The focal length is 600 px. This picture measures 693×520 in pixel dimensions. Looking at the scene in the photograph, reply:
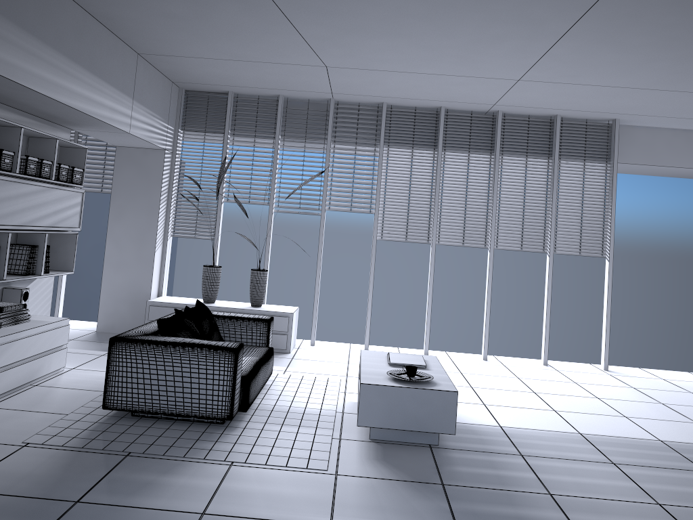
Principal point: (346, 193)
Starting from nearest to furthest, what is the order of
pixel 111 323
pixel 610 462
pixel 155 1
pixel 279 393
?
pixel 610 462 < pixel 155 1 < pixel 279 393 < pixel 111 323

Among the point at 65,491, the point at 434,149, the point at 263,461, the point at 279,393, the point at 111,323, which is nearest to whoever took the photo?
the point at 65,491

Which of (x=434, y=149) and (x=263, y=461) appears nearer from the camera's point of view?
(x=263, y=461)

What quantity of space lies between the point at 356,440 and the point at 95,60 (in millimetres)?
3815

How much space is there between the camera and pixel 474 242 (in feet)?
24.3

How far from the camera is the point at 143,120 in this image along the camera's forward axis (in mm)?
6441

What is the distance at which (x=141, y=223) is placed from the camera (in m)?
7.14

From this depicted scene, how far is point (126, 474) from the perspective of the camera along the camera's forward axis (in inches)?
125

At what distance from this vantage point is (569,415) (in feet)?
16.5

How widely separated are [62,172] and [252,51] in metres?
2.07

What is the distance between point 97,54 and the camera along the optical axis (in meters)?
5.26

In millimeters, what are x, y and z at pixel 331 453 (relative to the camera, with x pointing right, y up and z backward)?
(-95, -1616, -3714)

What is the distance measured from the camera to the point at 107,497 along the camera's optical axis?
2888 millimetres

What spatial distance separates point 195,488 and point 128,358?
1236 millimetres

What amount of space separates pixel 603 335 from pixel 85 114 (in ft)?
20.5

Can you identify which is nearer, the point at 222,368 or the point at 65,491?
the point at 65,491

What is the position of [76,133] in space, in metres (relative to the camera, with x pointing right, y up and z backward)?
(-3.42, 0.76, -7.55)

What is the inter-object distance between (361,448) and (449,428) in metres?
0.59

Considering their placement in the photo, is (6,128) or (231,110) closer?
(6,128)

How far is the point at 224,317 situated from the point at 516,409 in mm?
2670

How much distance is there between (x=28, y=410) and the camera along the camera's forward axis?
407 cm

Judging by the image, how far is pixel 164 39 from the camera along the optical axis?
560cm

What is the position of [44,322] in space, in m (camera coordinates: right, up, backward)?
(-2.49, -1.06, -4.91)
